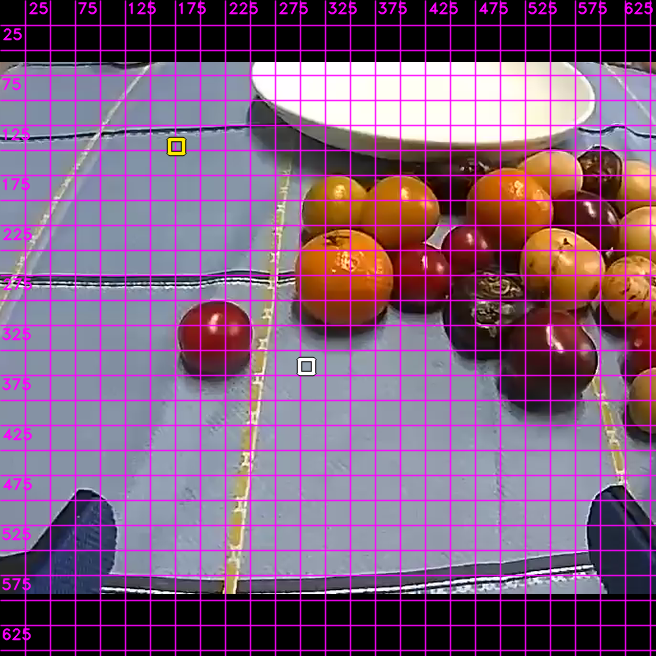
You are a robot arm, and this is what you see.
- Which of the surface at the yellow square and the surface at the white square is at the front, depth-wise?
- The surface at the white square
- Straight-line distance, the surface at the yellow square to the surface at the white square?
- 22.7 centimetres
